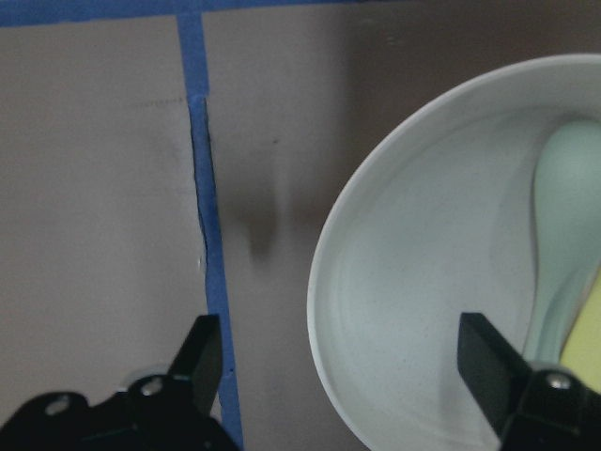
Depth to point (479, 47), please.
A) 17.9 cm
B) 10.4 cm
A) 17.9 cm
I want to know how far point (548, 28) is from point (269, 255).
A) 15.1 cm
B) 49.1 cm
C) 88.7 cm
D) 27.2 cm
A) 15.1 cm
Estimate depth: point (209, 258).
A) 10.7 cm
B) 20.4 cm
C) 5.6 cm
B) 20.4 cm
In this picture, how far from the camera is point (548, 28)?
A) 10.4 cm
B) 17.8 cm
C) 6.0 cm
B) 17.8 cm
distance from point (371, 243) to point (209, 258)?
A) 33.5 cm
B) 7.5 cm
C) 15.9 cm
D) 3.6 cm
B) 7.5 cm
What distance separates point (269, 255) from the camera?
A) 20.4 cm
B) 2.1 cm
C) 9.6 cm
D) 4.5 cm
A) 20.4 cm
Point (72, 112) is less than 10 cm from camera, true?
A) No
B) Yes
A) No
